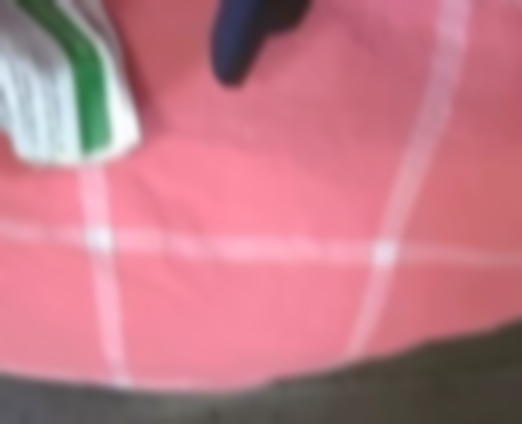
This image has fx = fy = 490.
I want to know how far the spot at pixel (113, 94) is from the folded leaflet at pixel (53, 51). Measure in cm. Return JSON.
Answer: {"answer_cm": 2.0}
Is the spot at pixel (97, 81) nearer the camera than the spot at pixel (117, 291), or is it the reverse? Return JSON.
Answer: {"answer": "spot at pixel (97, 81)"}
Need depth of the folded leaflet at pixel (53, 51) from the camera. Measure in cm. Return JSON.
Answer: {"answer_cm": 10.6}
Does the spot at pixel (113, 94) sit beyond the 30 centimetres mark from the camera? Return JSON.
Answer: {"answer": false}
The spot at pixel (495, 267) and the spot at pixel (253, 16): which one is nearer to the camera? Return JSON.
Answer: {"answer": "spot at pixel (253, 16)"}
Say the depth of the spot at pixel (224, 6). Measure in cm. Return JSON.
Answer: {"answer_cm": 10.3}
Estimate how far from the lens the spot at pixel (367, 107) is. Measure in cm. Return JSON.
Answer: {"answer_cm": 13.9}
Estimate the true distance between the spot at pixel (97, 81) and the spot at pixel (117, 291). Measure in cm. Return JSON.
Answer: {"answer_cm": 9.3}
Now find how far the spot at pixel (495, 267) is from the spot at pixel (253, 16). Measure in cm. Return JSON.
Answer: {"answer_cm": 15.3}
